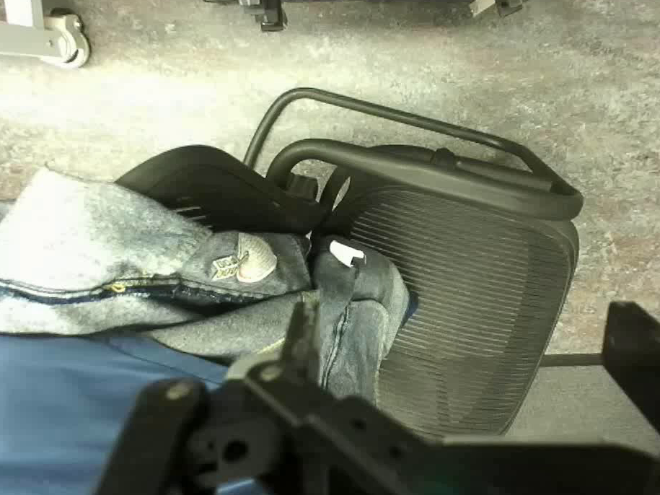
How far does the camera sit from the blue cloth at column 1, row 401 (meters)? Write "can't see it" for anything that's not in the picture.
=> 0.328 m
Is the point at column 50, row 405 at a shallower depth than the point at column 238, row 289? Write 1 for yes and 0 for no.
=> 1
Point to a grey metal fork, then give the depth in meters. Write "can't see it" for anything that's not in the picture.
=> can't see it
